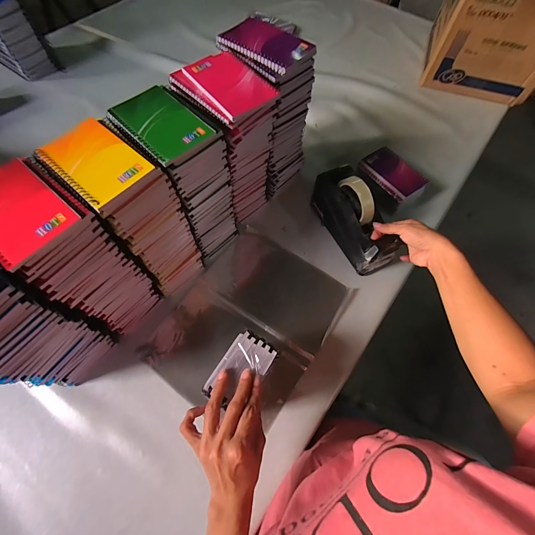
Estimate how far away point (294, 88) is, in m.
0.491
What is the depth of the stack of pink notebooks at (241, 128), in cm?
51.3
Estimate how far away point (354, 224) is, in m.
0.508
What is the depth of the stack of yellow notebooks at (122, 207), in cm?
44.4
